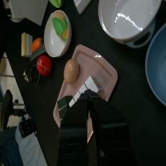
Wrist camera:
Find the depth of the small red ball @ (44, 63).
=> About 363 mm from the camera.
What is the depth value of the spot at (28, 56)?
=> Roughly 470 mm from the viewpoint.
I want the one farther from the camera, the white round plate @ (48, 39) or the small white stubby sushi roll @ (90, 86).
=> The white round plate is more distant.
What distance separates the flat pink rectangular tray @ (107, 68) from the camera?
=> I'd estimate 265 mm.
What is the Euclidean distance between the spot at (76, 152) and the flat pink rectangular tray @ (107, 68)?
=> Best guess: 217 mm.
